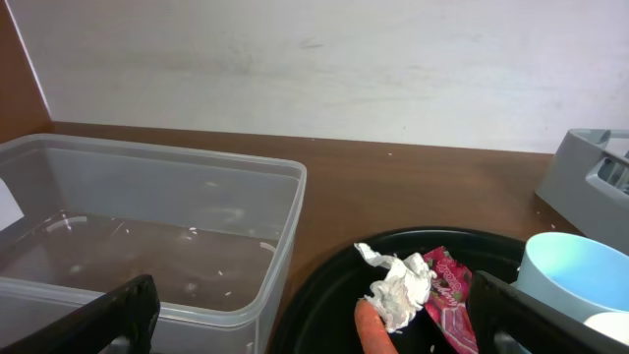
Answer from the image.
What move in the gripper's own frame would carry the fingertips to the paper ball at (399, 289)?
right 7.6 cm; down 14.1 cm; forward 14.0 cm
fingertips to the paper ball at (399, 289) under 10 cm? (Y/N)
N
